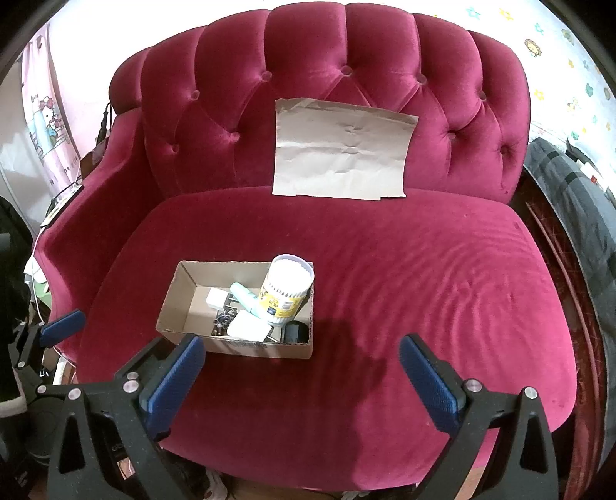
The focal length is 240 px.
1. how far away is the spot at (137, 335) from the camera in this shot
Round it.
13 inches
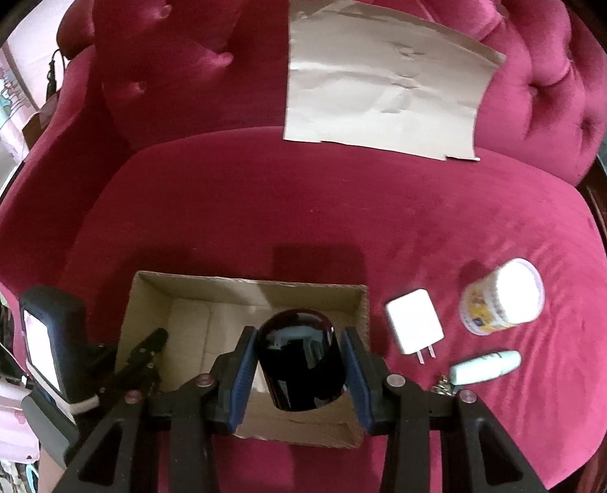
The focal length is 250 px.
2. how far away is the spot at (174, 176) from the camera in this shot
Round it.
14 inches
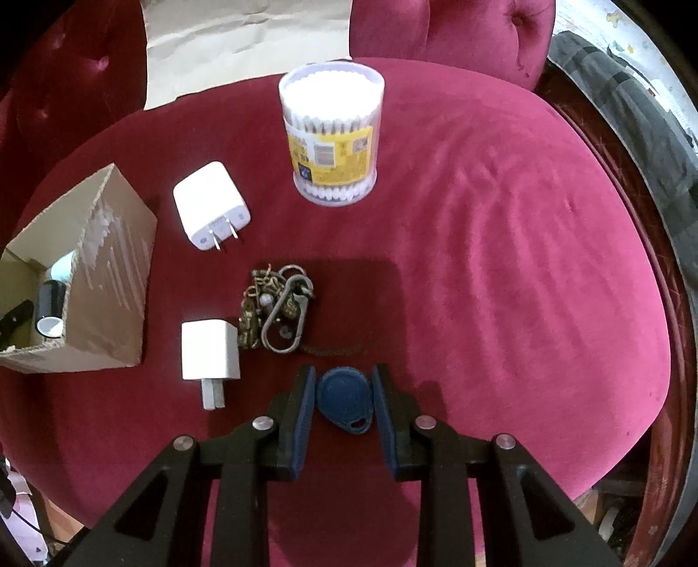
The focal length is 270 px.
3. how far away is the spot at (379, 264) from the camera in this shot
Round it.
6 inches
